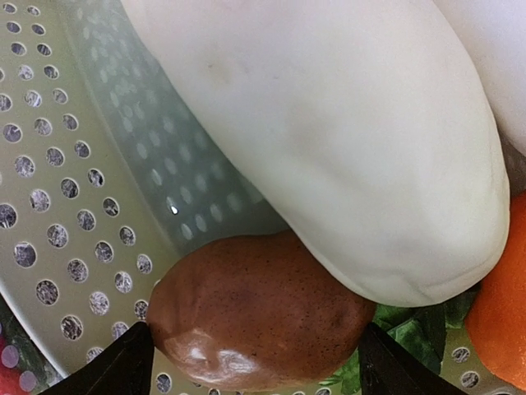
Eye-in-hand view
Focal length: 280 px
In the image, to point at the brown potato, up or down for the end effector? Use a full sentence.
Seen from the hand camera, aiming at the brown potato calls for a shift up.
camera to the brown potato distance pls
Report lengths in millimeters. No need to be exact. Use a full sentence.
The picture puts the brown potato at a depth of 81 mm.
